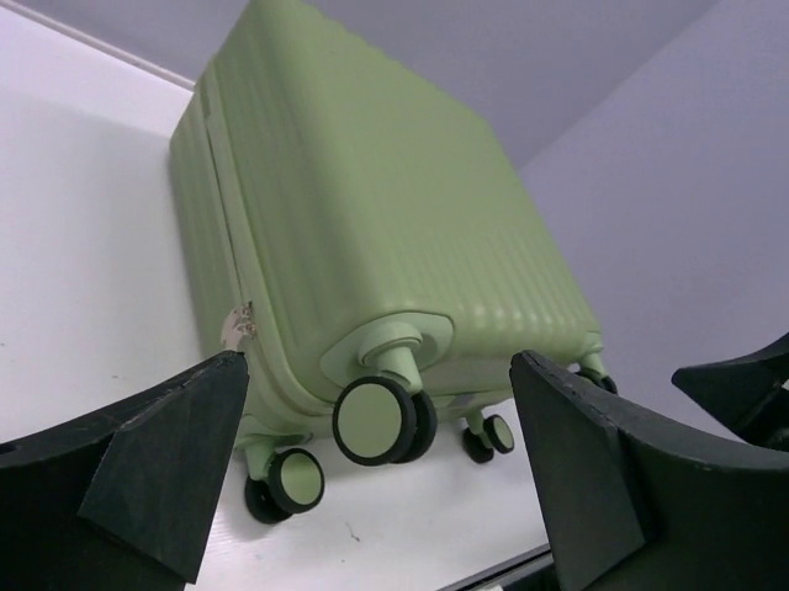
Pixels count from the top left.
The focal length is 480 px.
the luggage offset from gripper (L/R): Left 11 millimeters
forward TCP travel left to the luggage: 163 millimeters
